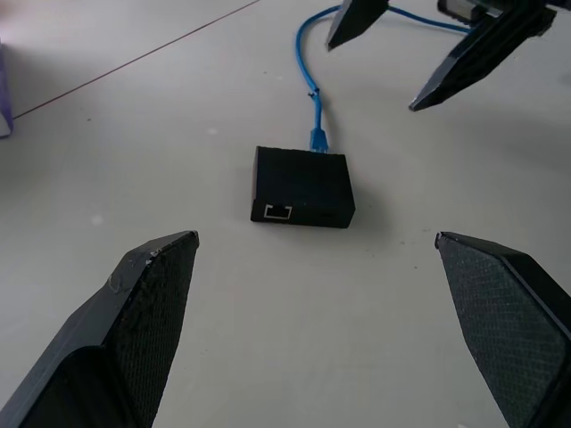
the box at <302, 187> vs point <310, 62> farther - point <310, 62>
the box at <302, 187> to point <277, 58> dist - 179mm
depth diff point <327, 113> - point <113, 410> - 219mm
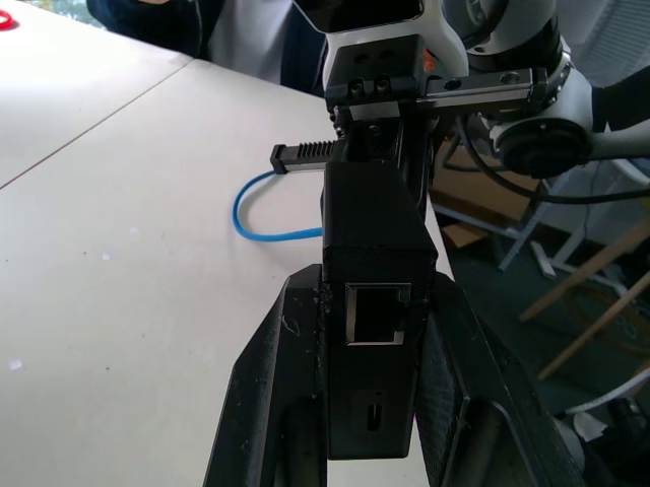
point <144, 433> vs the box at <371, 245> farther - point <144, 433>
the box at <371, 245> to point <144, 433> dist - 189mm
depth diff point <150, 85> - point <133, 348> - 302mm
